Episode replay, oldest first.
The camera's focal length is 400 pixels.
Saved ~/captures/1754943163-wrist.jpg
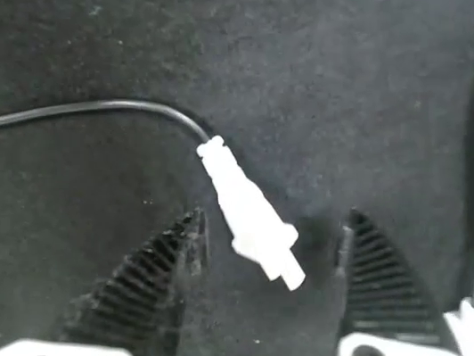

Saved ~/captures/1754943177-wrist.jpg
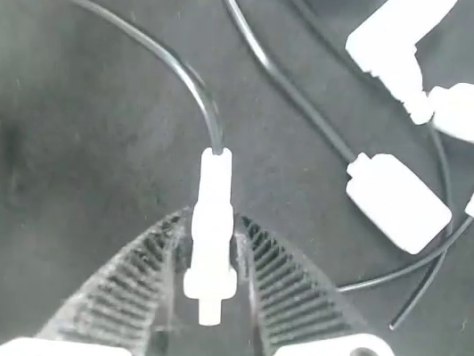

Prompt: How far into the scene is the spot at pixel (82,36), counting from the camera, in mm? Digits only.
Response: 224

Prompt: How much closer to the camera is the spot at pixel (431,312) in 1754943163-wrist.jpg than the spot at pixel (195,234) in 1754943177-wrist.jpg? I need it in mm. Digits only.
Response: 33

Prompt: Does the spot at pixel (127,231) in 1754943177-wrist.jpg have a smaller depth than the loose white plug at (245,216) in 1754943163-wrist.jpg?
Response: no

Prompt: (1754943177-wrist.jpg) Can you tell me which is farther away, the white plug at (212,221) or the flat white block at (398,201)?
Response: flat white block

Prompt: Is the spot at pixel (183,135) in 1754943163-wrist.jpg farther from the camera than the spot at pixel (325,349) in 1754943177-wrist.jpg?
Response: yes

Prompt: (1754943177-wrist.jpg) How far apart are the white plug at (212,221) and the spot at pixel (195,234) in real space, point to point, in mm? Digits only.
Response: 6

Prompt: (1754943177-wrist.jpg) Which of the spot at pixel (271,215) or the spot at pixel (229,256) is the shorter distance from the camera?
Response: spot at pixel (229,256)

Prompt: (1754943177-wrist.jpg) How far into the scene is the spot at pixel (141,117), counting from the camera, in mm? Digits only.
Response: 228

